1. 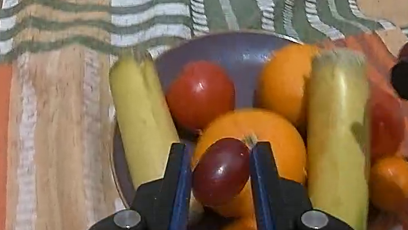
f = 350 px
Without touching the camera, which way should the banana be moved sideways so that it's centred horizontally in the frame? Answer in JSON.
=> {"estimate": "left"}
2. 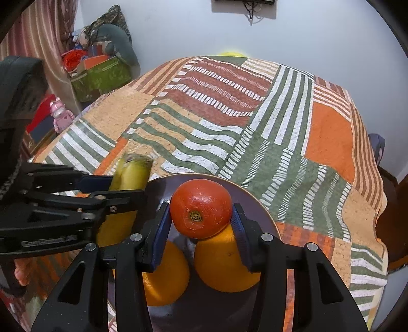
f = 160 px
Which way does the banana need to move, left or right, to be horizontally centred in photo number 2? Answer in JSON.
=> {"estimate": "right"}
